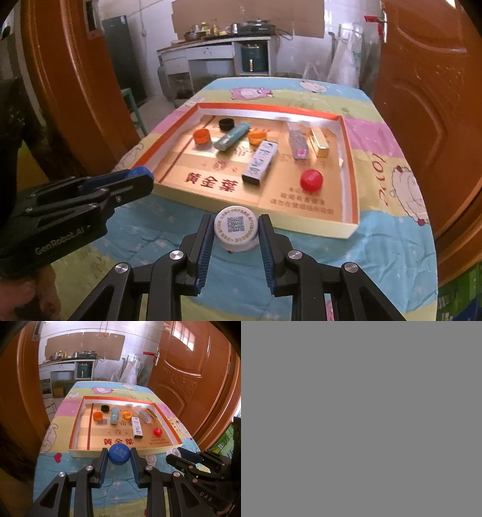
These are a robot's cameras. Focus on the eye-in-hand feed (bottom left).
**Question:** Under 10 centimetres from the camera, the black cap located at <105, 408>? Yes or no?
**Answer:** No

**Question:** What depth would a depth sensor at the camera report for the shallow cardboard tray located at <84, 453>? Answer in centimetres. A rough figure will do.
**Answer:** 17

**Question:** Checking: how far is the gold box located at <151, 413> from my camera right now? Answer in centimetres. A rough figure will do.
**Answer:** 33

